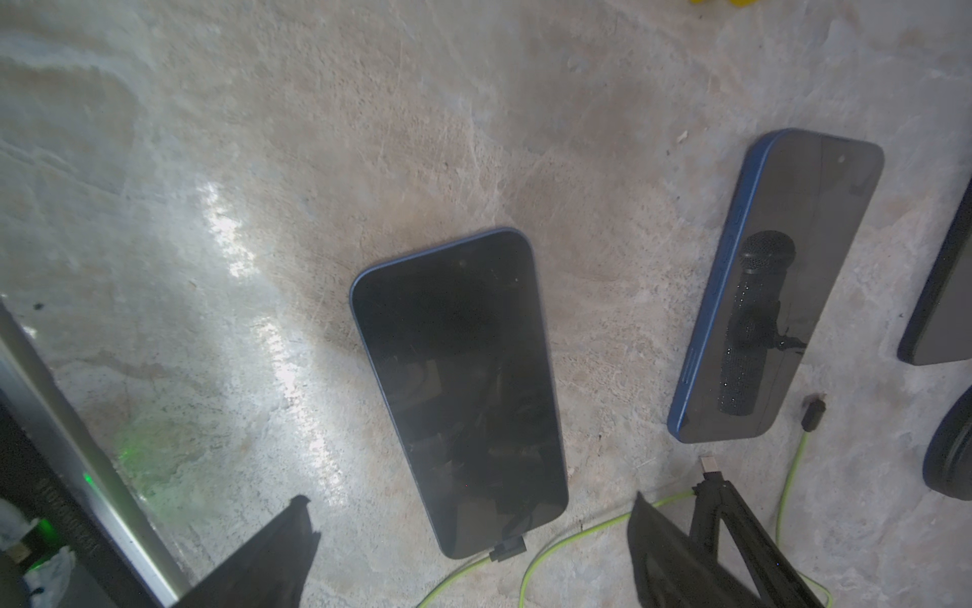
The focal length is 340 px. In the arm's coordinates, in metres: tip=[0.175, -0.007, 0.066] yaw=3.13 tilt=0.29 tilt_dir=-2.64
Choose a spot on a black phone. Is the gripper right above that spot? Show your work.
Black phone: pixel (447, 311)
Going straight down, the gripper lands at: (444, 404)
Offset right in the image ≈ 0.002 m
Offset up in the image ≈ 0.037 m
Image right, in the arm's axes = (cos(yaw), sin(yaw)) = (cos(3.13), sin(3.13)) = (-1.000, 0.012)
Image up, in the arm's axes = (-sin(yaw), cos(yaw)) = (-0.012, -1.000)
Move = offset right × image right + offset up × image up = 0.002 × (-1.000, 0.012) + 0.037 × (-0.012, -1.000) = (-0.002, -0.037) m
New position = tip + move = (0.175, -0.007) + (-0.002, -0.037) = (0.173, -0.044) m
Length of the move = √((-0.002)² + (-0.037)²) = 0.037 m
Lined up (within 0.02 m)? 0.037 ≥ 0.02, so no
